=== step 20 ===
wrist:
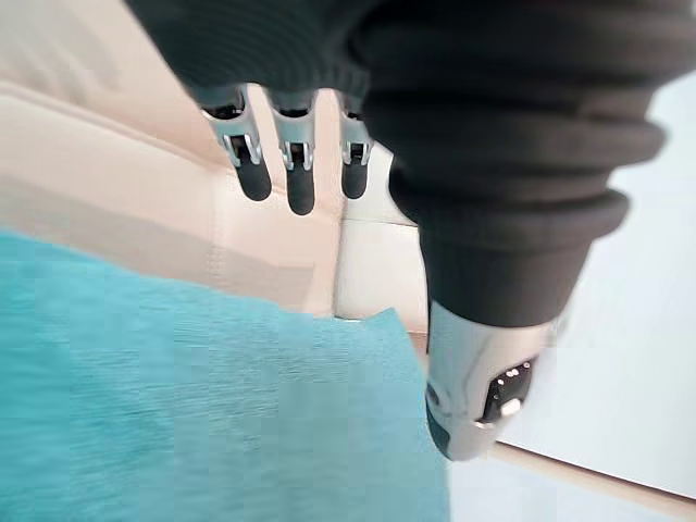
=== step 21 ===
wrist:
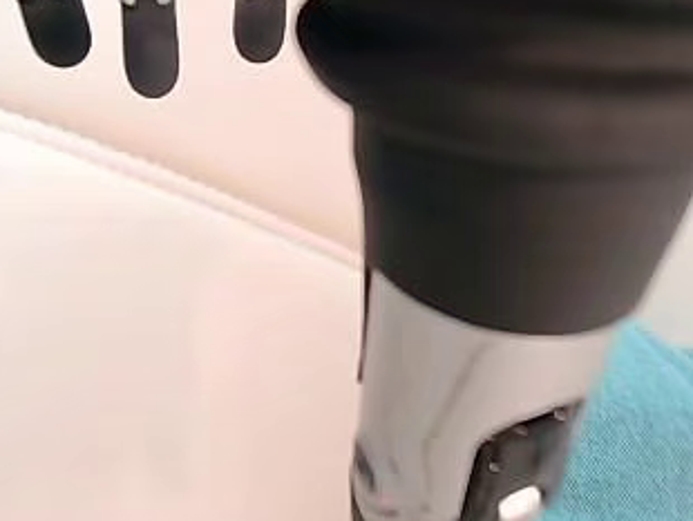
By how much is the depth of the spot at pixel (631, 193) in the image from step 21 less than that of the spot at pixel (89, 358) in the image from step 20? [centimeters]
4.8
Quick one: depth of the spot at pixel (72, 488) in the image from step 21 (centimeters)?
23.3
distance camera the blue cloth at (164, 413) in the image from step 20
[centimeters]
12.1
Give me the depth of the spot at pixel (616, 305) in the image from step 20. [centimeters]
68.9
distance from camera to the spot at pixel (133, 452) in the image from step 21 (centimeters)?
24.7
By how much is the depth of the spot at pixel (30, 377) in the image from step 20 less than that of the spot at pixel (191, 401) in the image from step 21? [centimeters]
16.5
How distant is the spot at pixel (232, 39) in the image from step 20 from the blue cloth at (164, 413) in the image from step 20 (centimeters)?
12.2
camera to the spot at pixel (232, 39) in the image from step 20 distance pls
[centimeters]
6.4
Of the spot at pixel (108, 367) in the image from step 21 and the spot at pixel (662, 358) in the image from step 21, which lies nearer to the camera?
spot at pixel (108, 367) in the image from step 21
